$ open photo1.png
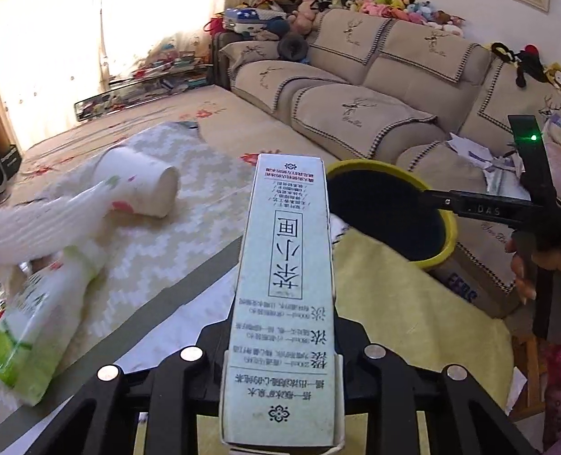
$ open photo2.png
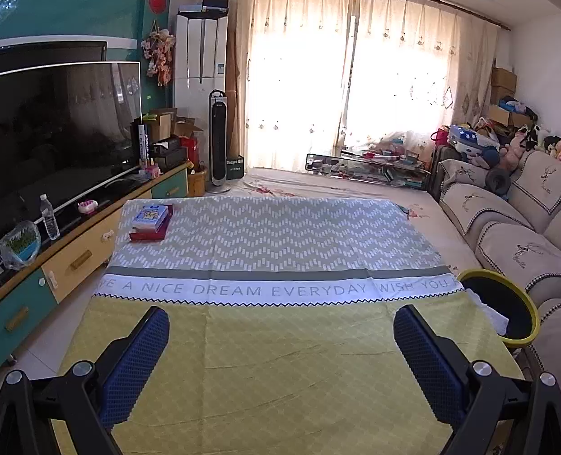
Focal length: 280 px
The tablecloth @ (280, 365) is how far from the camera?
About 301 millimetres from the camera.
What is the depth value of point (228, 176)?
Close to 2895 millimetres.
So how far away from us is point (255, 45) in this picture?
2633 millimetres, roughly.
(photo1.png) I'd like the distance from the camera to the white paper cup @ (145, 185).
I'd say 254 millimetres.
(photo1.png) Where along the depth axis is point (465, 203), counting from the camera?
Somewhere near 225 millimetres.
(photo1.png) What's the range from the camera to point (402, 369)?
Close to 66 millimetres.
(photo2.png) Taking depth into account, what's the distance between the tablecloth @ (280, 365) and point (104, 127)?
Approximately 2041 millimetres.
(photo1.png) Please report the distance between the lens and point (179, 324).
The camera is 202 millimetres from point (179, 324).
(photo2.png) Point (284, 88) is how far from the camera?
Depth: 2833 millimetres.
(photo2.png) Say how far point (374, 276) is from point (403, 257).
Looks like 103 millimetres.
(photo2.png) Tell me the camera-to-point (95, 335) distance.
Maybe 301 millimetres.
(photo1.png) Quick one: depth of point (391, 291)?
238 millimetres, roughly.
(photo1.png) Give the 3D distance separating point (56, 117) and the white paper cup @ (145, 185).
Around 2705 millimetres, point to point.
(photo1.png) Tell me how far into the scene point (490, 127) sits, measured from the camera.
It's about 1091 millimetres away.
